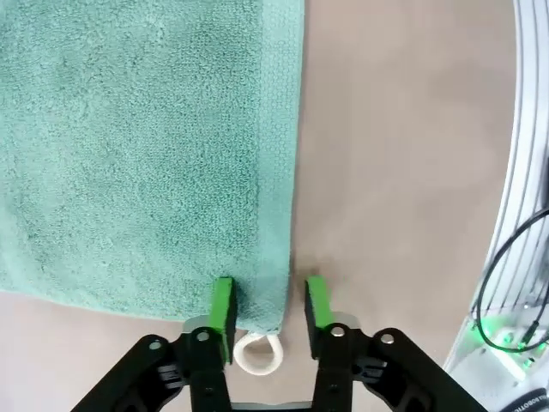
Query: How far is the spot at pixel (x=83, y=281) away from the spot at pixel (x=165, y=218)? Answer in inches. Round it. Just the number.
Result: 3
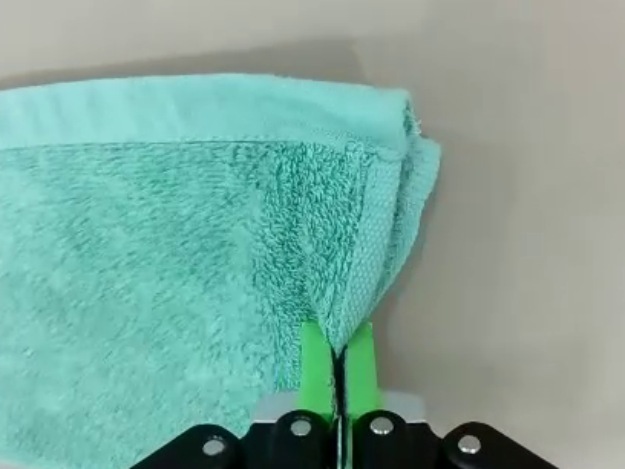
Query: How far is the spot at pixel (x=144, y=436) away from the towel near (x=95, y=253)? Answer in inches. Round it. Just the number.
Result: 3
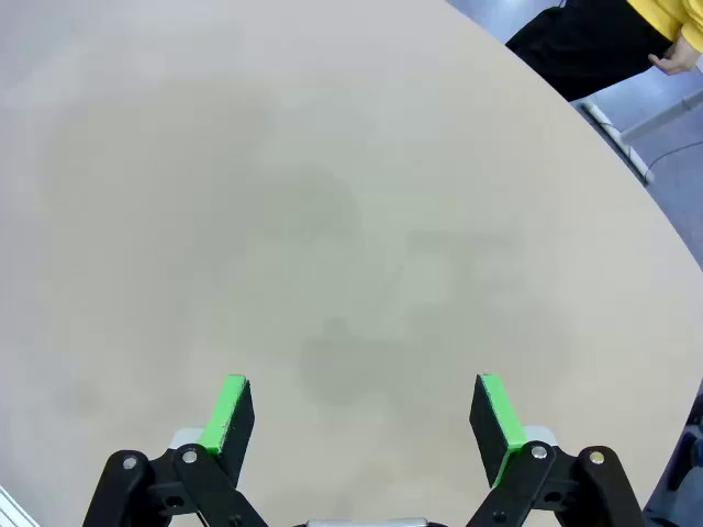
Query: How far is the beige worktop near (x=331, y=198) away from the spot at pixel (x=46, y=81)? Answer in inches. Round it. Just the number.
Result: 11
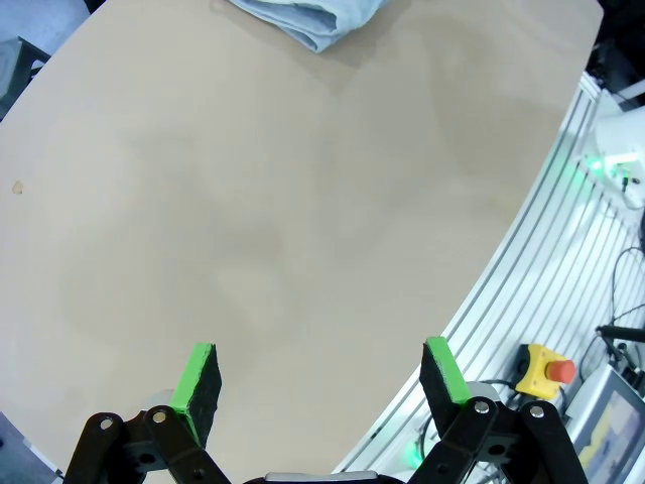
Query: How far is the red stop button near (x=549, y=372) away from the spot at pixel (x=194, y=34)? Answer in inches. Round it. Just the number.
Result: 27
